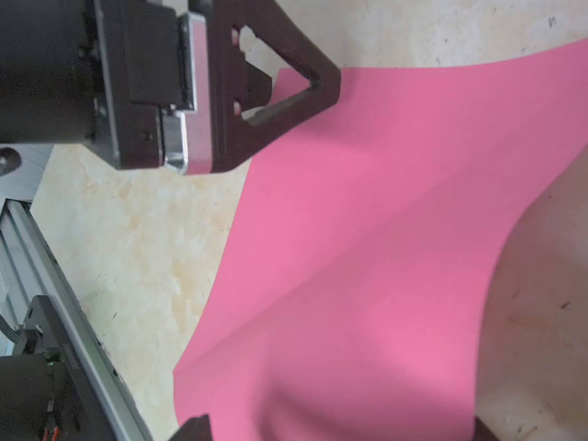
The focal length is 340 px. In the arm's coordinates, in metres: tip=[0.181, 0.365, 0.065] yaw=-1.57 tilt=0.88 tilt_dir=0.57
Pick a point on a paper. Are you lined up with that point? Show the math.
Paper: pixel (359, 177)
Where the gripper would land if lowered straight down: (408, 390)
Gap right in the picture ~ -0.020 m
Gap up in the picture ~ 0.088 m
Picture right, in the arm's axes = (cos(yaw), sin(yaw)) = (cos(-1.57), sin(-1.57)) = (0.001, -1.000)
Picture up, in the arm's axes = (-sin(yaw), cos(yaw)) = (1.000, 0.001)
Move = gap right * picture right + gap up * picture up = -0.020 * (0.001, -1.000) + 0.088 * (1.000, 0.001) = (0.088, 0.020) m
New position = tip + move = (0.181, 0.365) + (0.088, 0.020) = (0.269, 0.385) m
Distance to move = sqrt(0.088**2 + 0.020**2) = 0.090 m
Lined up (within 0.02 m)? 0.090 >= 0.02, so no
